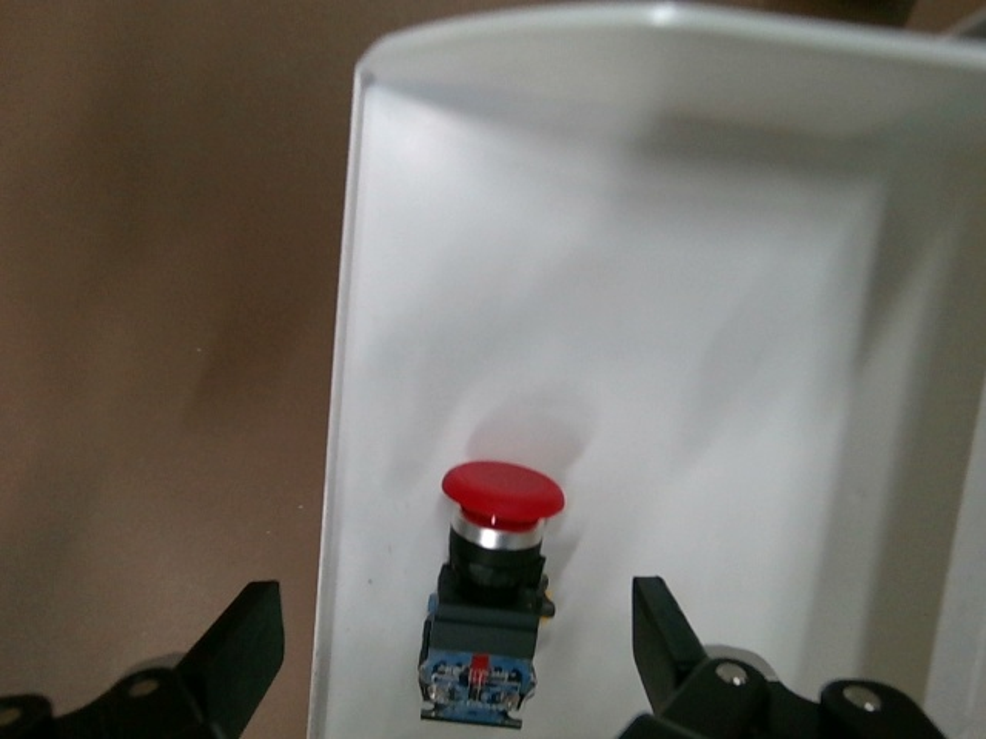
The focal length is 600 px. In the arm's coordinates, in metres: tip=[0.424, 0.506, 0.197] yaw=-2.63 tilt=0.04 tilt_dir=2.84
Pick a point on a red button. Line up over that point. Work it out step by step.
Red button: at (504, 496)
Spot straight below the gripper: (459, 550)
Error right in the picture ≈ 0.014 m
Error up in the picture ≈ 0.017 m
Picture right, in the arm's axes = (cos(yaw), sin(yaw)) = (cos(-2.63), sin(-2.63)) = (-0.872, -0.490)
Picture up, in the arm's axes = (-sin(yaw), cos(yaw)) = (0.490, -0.872)
Move = error right · picture right + error up · picture up = 0.014 · (-0.872, -0.490) + 0.017 · (0.490, -0.872) = (-0.004, -0.022) m
Target = tip + move = (0.424, 0.506) + (-0.004, -0.022) = (0.420, 0.484) m
Distance to move = √((-0.004)² + (-0.022)²) = 0.022 m
Lined up to begin with (within 0.02 m)? 0.022 ≥ 0.02, so no
